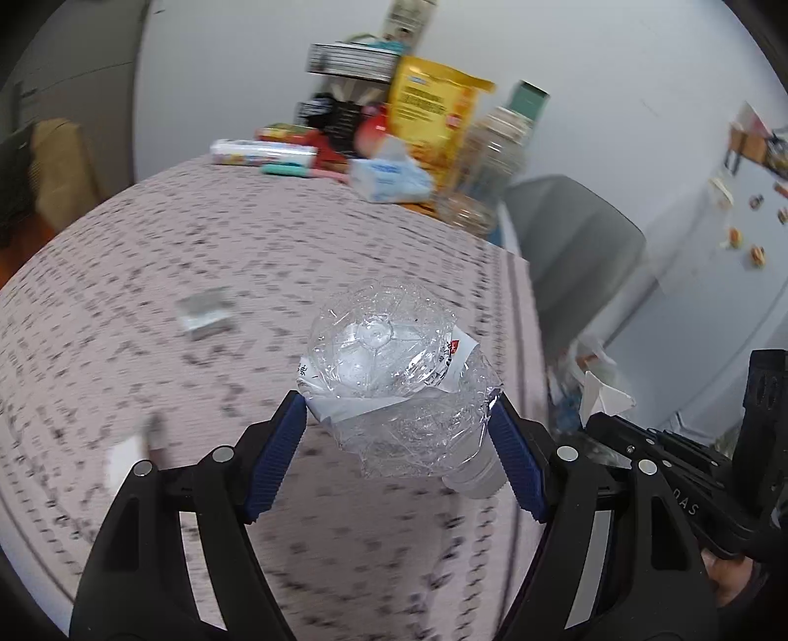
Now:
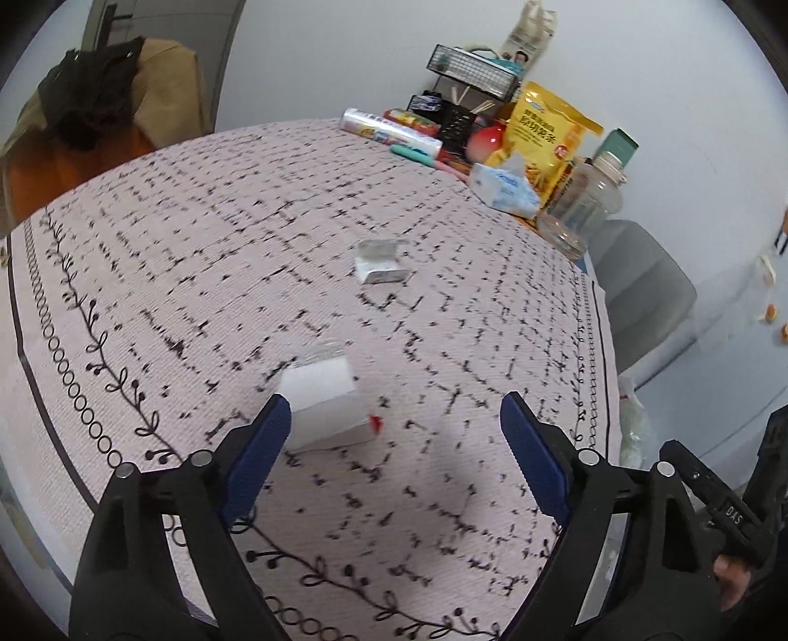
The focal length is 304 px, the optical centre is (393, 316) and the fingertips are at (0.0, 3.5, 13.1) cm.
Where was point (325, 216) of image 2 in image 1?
[169, 275]
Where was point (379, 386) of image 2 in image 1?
[197, 448]
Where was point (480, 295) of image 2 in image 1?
[328, 317]
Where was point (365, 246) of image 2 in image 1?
[187, 302]
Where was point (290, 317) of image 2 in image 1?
[129, 393]
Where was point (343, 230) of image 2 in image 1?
[183, 285]
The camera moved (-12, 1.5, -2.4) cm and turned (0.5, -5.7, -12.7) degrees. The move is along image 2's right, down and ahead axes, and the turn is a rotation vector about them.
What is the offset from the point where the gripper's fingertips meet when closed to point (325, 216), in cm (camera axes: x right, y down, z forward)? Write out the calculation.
Match in image 1: (169, 275)
Lens distortion: too large to triangulate
Depth by eye ≈ 29.1 cm
Right of the camera ≈ -6.9 cm
Down from the camera ≈ -10.1 cm
From the fingertips = (right, down, depth) - fingertips = (-6.9, -10.1, 29.1) - (0.0, 3.5, 13.1) = (-6.9, -13.6, 16.0) cm
Between the fingers? no
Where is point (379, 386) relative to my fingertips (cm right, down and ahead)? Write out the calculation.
Match in image 1: (197, 448)
Lens distortion: too large to triangulate
Depth by eye ≈ 19.2 cm
Right of the camera = (x - centre x) × depth / focal length = (379 - 393) × 19.2 / 304 = -0.9 cm
Down from the camera = (y - centre y) × depth / focal length = (386 - 316) × 19.2 / 304 = 4.4 cm
From the fingertips = (right, down, depth) - fingertips = (-0.9, 4.4, 19.2) - (0.0, 3.5, 13.1) = (-0.9, 0.9, 6.1) cm
Between the fingers? no
